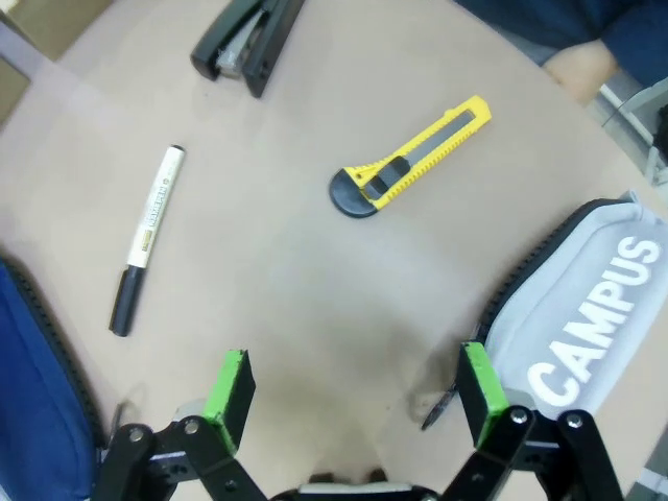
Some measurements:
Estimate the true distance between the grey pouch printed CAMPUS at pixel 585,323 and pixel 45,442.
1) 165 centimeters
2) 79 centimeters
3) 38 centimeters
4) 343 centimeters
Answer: 3)
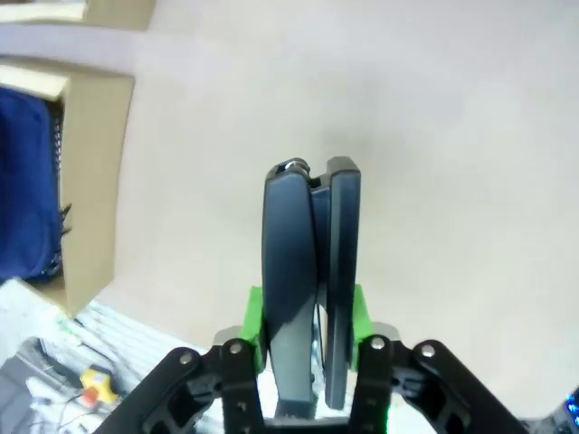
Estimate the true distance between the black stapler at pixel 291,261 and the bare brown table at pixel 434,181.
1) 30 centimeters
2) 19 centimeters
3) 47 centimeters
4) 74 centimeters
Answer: 2)
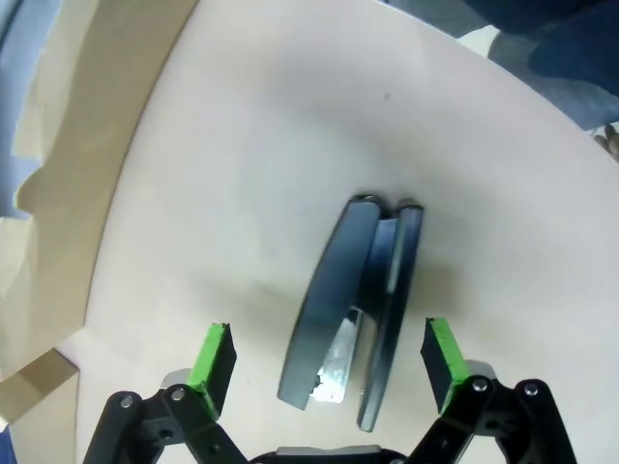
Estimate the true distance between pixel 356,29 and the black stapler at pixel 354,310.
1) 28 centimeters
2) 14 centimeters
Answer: 2)
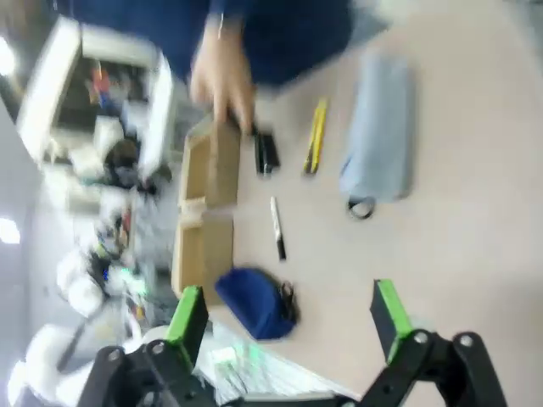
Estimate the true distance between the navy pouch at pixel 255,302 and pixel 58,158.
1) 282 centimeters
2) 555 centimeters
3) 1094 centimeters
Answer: 2)
